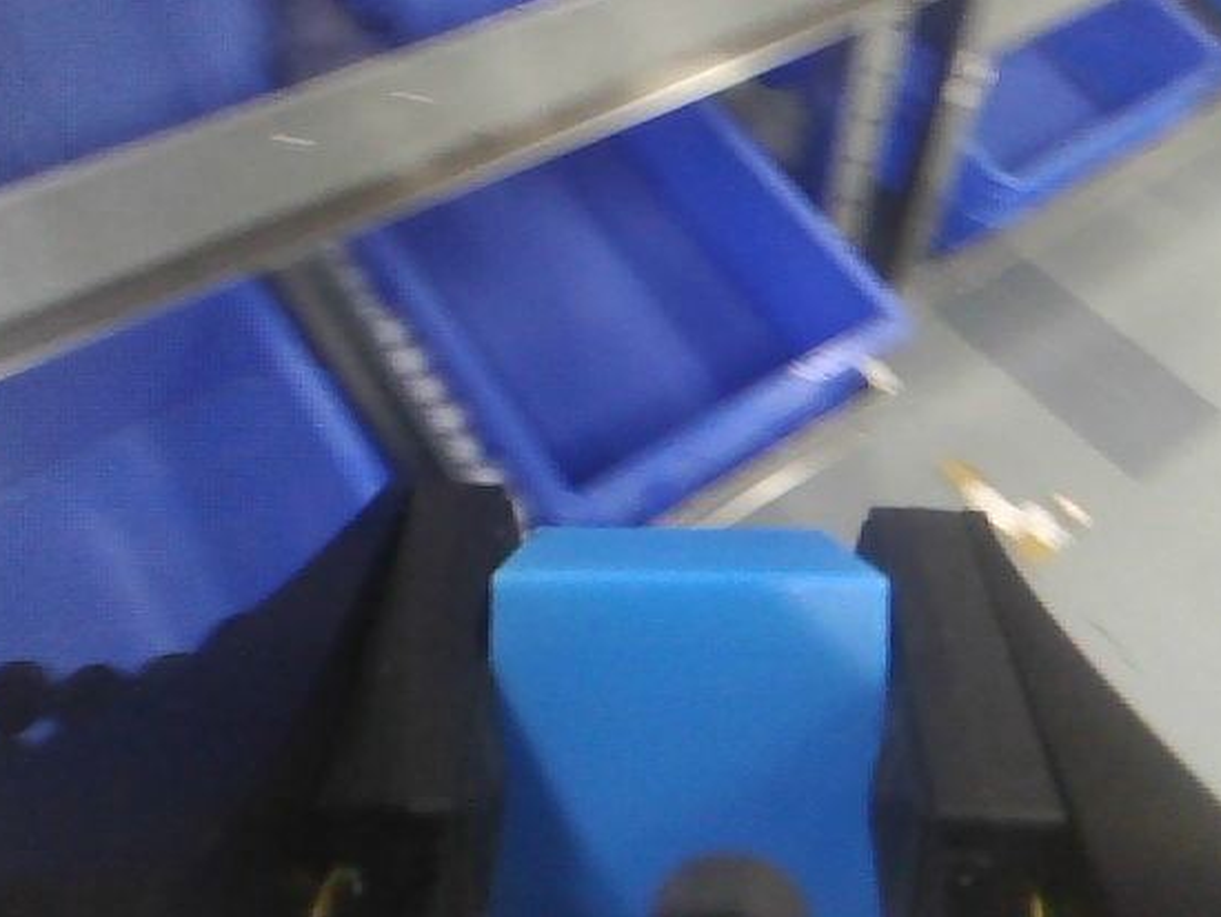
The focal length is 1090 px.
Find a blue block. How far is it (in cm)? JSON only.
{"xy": [693, 676], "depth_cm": 9.6}
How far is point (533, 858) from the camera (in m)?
0.097
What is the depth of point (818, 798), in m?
0.097
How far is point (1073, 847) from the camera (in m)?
0.072
